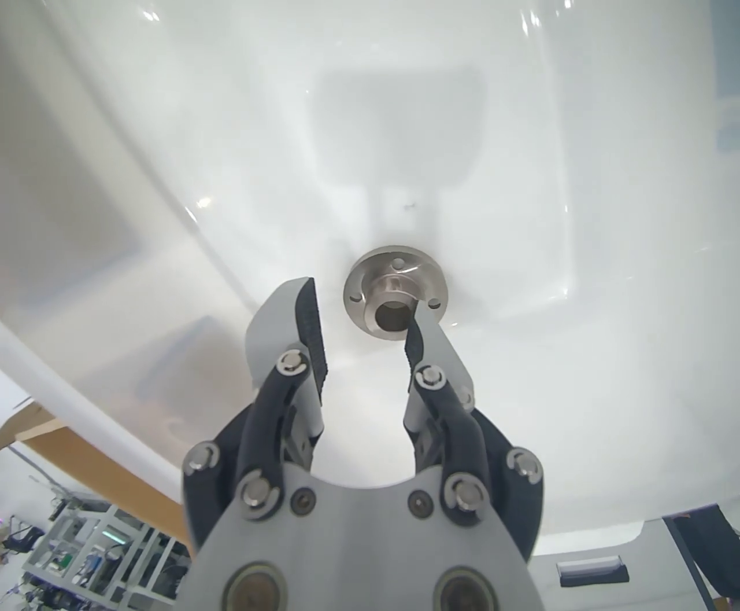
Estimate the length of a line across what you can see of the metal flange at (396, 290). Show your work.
Physical size ≈ 5.2 cm
Endpoints: (348, 316), (440, 267)
Size in the image = √((440 − 348)² + (316 − 267)²) = 104 px
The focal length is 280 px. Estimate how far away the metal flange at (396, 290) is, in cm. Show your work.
Depth = focal length × physical size ÷ size in the image = 280 × 5.2 ÷ 104 = 14.0 cm
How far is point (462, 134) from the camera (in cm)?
11.1
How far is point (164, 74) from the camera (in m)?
0.112
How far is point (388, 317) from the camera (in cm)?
13.8
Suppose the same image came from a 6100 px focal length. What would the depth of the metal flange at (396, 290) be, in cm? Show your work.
Depth = focal length × physical size ÷ size in the image = 6100 × 5.2 ÷ 104 = 305.0 cm
